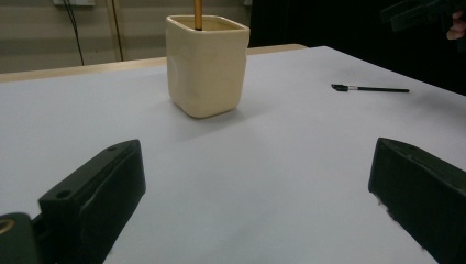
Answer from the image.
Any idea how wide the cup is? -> About 98 mm
